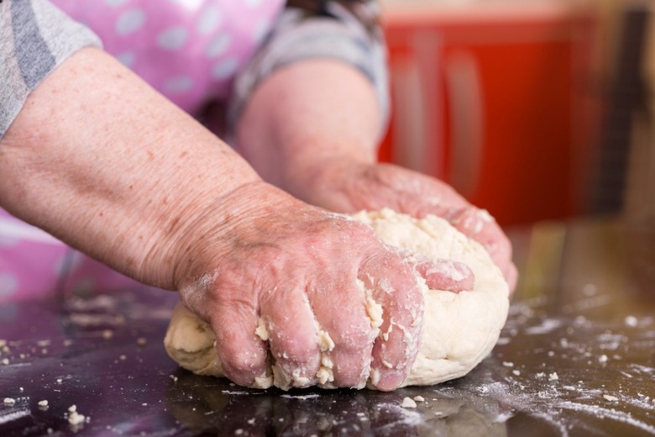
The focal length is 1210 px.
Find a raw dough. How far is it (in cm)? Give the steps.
Position in the image: (441, 320)
Endpoints: (166, 348), (506, 287)
Apparent size = √((506 - 166)² + (348 - 287)²) = 345 px
Real size ≈ 19.5 cm
Distance = focal length × real size / apparent size = 1210 × 19.5 / 345 = 68.4 cm
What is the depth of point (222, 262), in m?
0.641
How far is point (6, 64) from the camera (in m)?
0.651
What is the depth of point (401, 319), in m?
0.629
